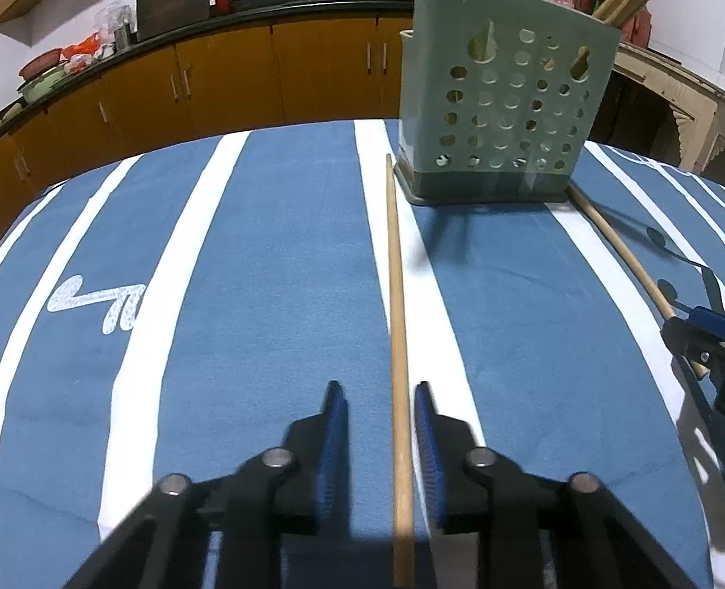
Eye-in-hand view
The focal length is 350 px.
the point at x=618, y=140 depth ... 127 cm
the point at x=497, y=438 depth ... 12 cm
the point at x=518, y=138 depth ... 19 cm
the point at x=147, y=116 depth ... 110 cm
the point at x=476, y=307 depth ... 16 cm
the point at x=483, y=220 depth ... 21 cm
